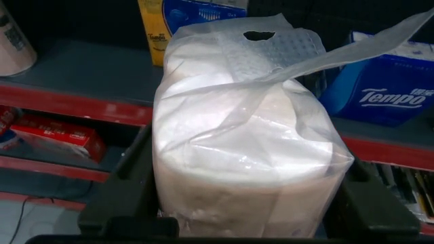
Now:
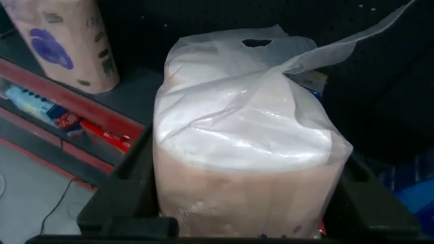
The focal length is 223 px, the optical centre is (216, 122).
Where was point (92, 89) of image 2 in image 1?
[6, 69]
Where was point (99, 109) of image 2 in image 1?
[22, 90]
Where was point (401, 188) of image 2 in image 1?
[329, 79]
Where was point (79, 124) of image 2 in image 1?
[9, 130]
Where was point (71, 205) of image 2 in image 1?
[33, 226]
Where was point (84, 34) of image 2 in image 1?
out of view
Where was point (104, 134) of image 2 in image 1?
[45, 132]
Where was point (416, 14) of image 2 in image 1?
out of view
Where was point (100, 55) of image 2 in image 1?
[1, 24]
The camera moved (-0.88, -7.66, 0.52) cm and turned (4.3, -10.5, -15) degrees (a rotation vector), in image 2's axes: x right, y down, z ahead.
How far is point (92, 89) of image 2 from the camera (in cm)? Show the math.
Same point in image 1: (6, 69)
Lens distortion: small
With the camera's turn undone = (6, 69) rotated by (-4.3, 10.5, 15) degrees = (90, 52)
Parallax in y = 52 - 89 = -37 px
Pixels from centre = 52 - 122 = -70 px
Depth = (focal length * move down - pixels from centre * move ahead) / parallax = (223 * (-7.66) - (-70) * 0.52) / (-37) = (-1708.18 - (-36.4)) / (-37) = -1671.78 / (-37) = 45.2 cm
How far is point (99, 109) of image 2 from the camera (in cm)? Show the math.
Same point in image 1: (22, 90)
Lens distortion: small
With the camera's turn undone = (22, 90) rotated by (-4.3, 10.5, 15) degrees = (96, 72)
Parallax in y = 72 - 109 = -37 px
Pixels from centre = 72 - 122 = -50 px
Depth = (focal length * move down - pixels from centre * move ahead) / parallax = (223 * (-7.66) - (-50) * 0.52) / (-37) = (-1708.18 - (-26)) / (-37) = -1682.18 / (-37) = 45.5 cm
